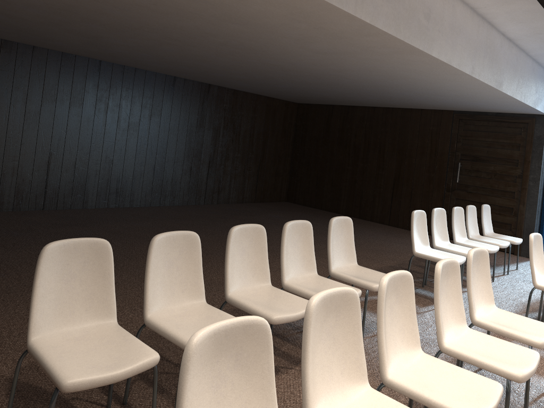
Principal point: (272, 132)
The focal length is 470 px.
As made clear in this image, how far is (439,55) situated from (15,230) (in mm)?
5341

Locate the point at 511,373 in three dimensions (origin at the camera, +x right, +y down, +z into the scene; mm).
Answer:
(1220, 1229, 2373)

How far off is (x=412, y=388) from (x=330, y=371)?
428 mm

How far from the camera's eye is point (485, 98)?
22.2 ft

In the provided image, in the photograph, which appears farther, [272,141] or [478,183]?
[272,141]

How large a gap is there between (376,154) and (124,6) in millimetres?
7170

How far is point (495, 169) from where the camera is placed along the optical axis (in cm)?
840

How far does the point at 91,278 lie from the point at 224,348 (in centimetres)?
115

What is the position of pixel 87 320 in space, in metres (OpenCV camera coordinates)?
(-0.92, 0.94, 2.32)

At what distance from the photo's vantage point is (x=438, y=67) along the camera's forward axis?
4929mm

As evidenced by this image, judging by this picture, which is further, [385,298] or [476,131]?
[476,131]

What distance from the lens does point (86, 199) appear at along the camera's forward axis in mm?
7681

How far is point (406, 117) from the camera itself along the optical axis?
31.5 ft

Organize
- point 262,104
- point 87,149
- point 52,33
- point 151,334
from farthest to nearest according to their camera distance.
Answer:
point 262,104
point 87,149
point 52,33
point 151,334

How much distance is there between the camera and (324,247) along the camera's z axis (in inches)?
270

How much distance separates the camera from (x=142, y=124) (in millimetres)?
8344

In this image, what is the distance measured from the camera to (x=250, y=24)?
401 centimetres

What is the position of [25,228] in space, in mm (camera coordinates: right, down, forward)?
(-3145, 1231, 5934)

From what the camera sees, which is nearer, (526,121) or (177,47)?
(177,47)

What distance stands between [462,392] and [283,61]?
4.16 m

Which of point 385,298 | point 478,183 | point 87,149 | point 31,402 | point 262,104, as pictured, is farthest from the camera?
point 262,104

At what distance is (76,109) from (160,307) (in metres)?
5.60

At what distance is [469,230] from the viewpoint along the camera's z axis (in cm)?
654
